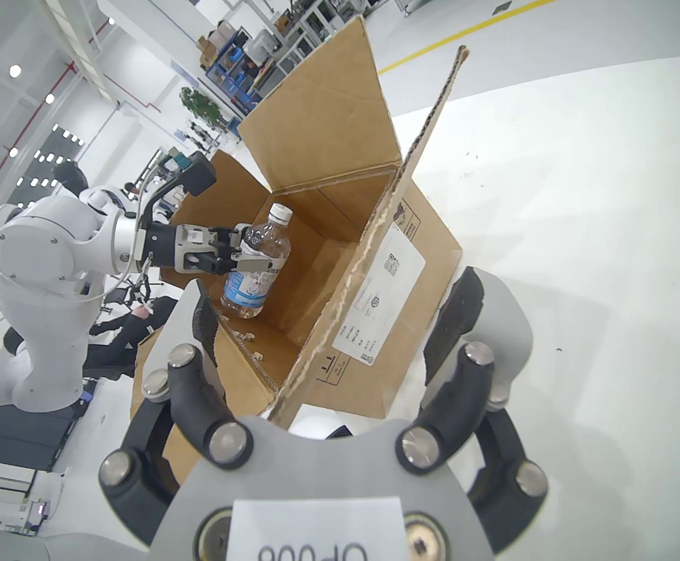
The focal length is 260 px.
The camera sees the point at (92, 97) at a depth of 226.9 in.
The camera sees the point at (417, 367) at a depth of 11.6 in.
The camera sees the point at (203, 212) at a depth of 16.6 in.
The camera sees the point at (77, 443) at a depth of 137.7 in.
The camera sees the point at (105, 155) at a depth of 233.2 in.
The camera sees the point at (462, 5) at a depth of 76.0 in.
